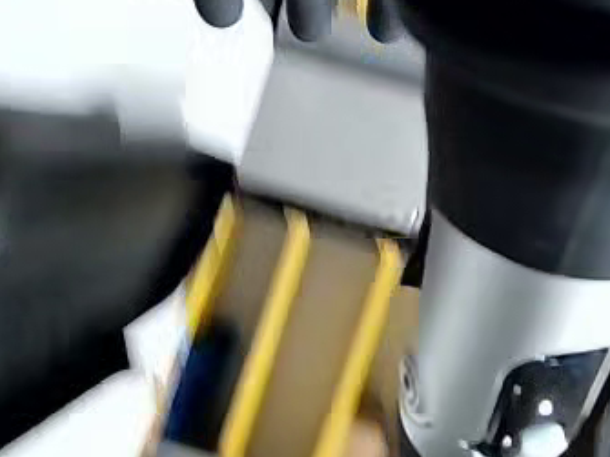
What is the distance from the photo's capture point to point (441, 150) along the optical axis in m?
0.078

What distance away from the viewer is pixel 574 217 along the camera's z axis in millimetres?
70

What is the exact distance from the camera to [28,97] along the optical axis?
0.787 feet

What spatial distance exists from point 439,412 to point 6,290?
173 millimetres

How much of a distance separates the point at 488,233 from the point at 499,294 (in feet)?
0.038

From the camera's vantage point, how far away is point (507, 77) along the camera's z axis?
0.060 metres

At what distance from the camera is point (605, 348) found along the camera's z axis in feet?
0.296

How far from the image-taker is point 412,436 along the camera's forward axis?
13.8 cm

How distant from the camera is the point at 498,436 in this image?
0.108 meters

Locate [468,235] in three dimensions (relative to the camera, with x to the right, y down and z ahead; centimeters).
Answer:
(2.6, 0.1, 8.4)

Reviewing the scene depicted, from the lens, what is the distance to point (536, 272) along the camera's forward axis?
0.260 ft

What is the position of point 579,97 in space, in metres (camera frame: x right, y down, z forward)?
(0.030, -0.014, 0.056)

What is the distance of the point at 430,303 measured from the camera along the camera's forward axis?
0.336 ft

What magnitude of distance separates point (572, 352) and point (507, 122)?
45 mm

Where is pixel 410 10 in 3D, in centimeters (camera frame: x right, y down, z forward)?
(1.3, -2.7, 6.5)
